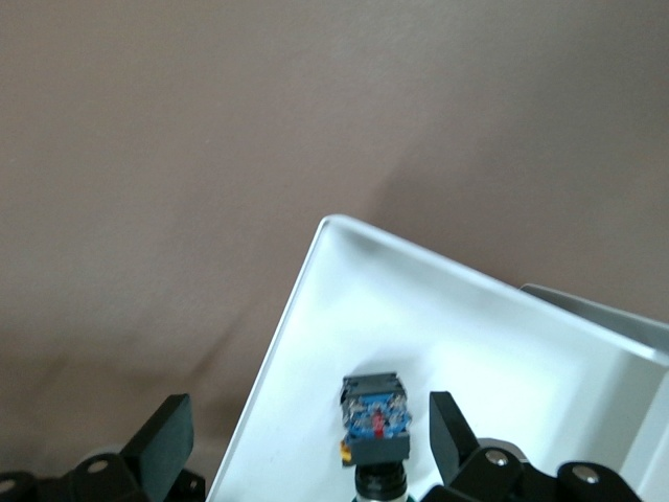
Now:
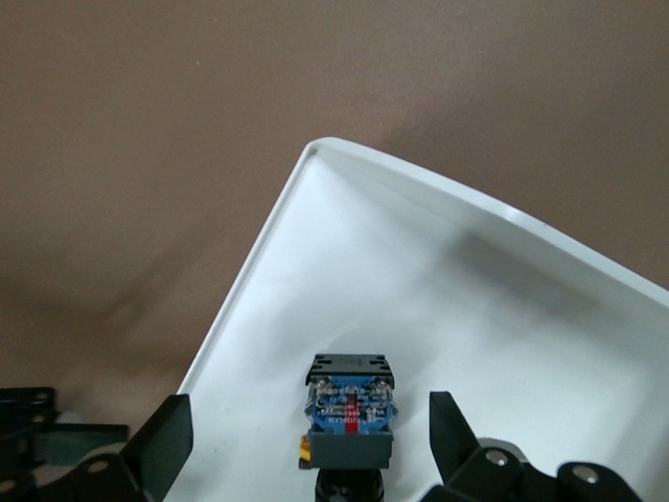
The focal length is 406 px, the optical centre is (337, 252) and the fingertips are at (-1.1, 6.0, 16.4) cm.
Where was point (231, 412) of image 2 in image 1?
[282, 430]
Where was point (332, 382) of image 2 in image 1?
[362, 402]
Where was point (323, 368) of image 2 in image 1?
[353, 391]
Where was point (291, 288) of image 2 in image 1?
[319, 328]
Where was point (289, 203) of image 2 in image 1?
[308, 267]
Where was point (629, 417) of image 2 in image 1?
[569, 395]
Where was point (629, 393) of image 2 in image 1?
[570, 379]
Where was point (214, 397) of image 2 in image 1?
[266, 420]
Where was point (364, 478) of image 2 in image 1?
[391, 468]
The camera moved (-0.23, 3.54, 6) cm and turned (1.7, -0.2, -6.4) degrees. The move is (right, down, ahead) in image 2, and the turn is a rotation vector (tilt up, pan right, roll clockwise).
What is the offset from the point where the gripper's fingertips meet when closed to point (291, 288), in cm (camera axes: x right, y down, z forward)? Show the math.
Match in image 1: (319, 328)
Lens distortion: small
Corrected for the turn = (319, 328) rotated by (-1.7, 0.2, 6.4) degrees = (311, 338)
Disparity in y = 338 - 288 = 50 px
Pixels from centre = 338 - 252 = 86 px
Depth = (focal length * move down - pixels from centre * move ahead) / disparity = (406 * 3.54 - 86 * 6) / 50 = (1437.24 - 516) / 50 = 921.24 / 50 = 18.4 cm
Right of the camera = (x - centre x) * depth / focal length = (291 - 337) * 18.4 / 406 = -2.1 cm
Down from the camera = (y - centre y) * depth / focal length = (288 - 252) * 18.4 / 406 = 1.6 cm
From the fingertips = (right, down, depth) - fingertips = (-2.1, 1.6, 18.4) - (-1.1, 6.0, 16.4) = (-1.0, -4.4, 2.0) cm
Between the fingers? no
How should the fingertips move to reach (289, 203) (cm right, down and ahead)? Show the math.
Match in image 1: (308, 267)
Lens distortion: small
Corrected for the turn = (308, 267) rotated by (-1.7, 0.2, 6.4) degrees = (307, 276)
Disparity in y = 276 - 203 = 73 px
Pixels from centre = 276 - 252 = 24 px
Depth = (focal length * move down - pixels from centre * move ahead) / disparity = (406 * 3.54 - 24 * 6) / 73 = (1437.24 - 144) / 73 = 1293.24 / 73 = 17.7 cm
Right of the camera = (x - centre x) * depth / focal length = (289 - 337) * 17.7 / 406 = -2.1 cm
Down from the camera = (y - centre y) * depth / focal length = (203 - 252) * 17.7 / 406 = -2.1 cm
From the fingertips = (right, down, depth) - fingertips = (-2.1, -2.1, 17.7) - (-1.1, 6.0, 16.4) = (-1.0, -8.1, 1.3) cm
Between the fingers? no
